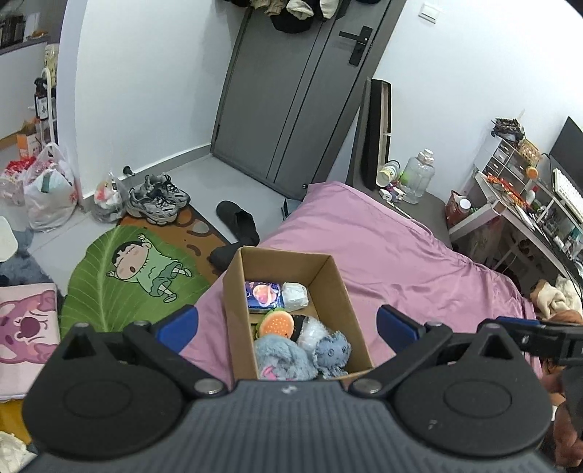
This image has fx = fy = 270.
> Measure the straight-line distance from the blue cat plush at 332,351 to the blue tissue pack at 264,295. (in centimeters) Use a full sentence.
A string stretched from the blue cat plush at 332,351 to the blue tissue pack at 264,295 would measure 14.3 centimeters.
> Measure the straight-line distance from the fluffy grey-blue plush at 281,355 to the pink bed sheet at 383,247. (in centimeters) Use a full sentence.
A string stretched from the fluffy grey-blue plush at 281,355 to the pink bed sheet at 383,247 would measure 43.2 centimeters.
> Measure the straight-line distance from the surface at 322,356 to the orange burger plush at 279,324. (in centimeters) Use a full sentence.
A string stretched from the surface at 322,356 to the orange burger plush at 279,324 would measure 8.7 centimeters.
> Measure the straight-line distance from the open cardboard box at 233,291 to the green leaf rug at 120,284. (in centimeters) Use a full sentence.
A string stretched from the open cardboard box at 233,291 to the green leaf rug at 120,284 would measure 71.0 centimeters.
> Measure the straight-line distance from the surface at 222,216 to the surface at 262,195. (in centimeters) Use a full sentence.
A string stretched from the surface at 222,216 to the surface at 262,195 would measure 35.5 centimeters.
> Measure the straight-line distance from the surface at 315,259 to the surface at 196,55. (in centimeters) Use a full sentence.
A string stretched from the surface at 315,259 to the surface at 196,55 would measure 125.0 centimeters.
